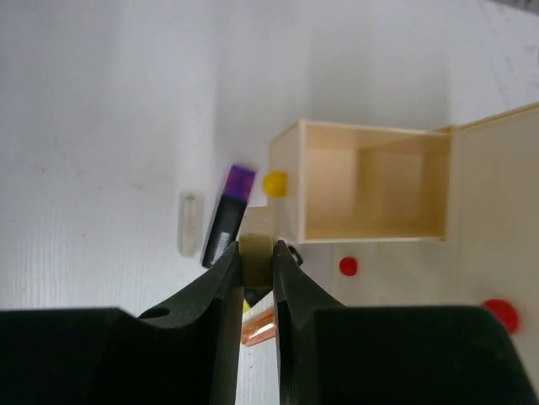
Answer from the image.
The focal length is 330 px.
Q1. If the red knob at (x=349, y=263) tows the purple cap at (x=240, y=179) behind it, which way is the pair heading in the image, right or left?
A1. Right.

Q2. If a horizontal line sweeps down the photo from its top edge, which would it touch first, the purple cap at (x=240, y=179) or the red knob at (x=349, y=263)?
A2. The purple cap.

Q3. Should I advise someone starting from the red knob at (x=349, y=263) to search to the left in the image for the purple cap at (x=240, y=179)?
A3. Yes.

